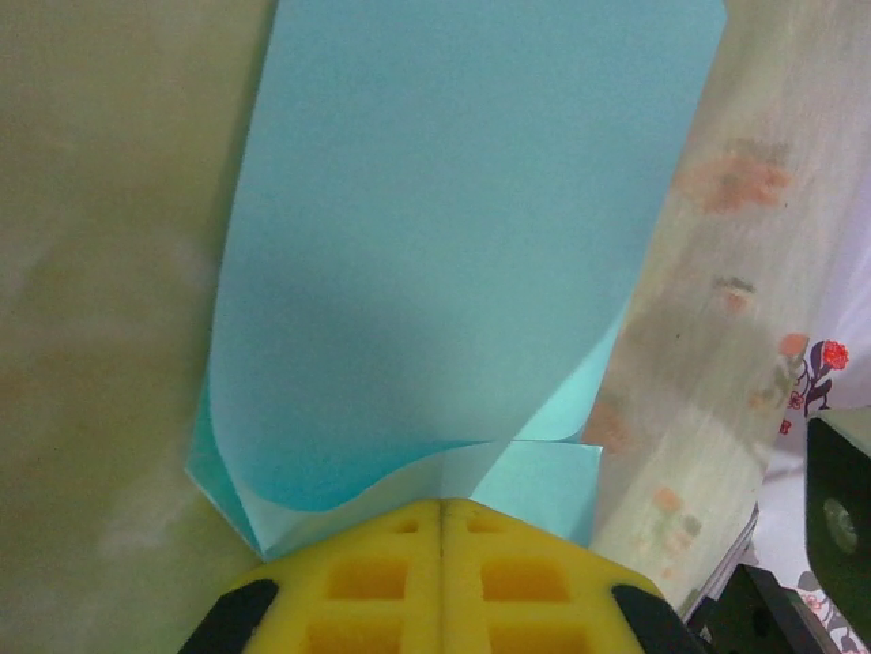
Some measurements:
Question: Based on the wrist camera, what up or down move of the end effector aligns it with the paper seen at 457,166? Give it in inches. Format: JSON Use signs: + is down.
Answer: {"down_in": -2.2}

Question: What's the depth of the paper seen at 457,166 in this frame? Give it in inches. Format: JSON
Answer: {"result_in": 3.0}

